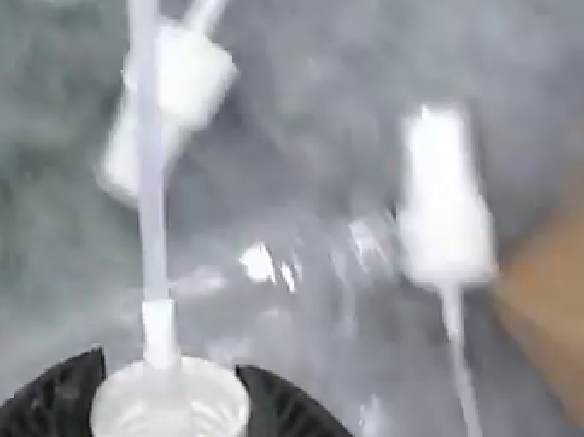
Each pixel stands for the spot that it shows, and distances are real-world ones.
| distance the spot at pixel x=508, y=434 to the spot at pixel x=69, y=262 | 135 millimeters |
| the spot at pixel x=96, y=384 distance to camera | 120 millimeters |
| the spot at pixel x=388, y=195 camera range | 212 millimeters |
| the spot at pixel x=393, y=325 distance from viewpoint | 218 millimeters |
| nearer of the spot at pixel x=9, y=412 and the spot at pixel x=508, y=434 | the spot at pixel x=9, y=412 |
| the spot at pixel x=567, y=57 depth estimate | 215 millimeters |
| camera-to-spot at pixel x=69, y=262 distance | 203 millimeters |
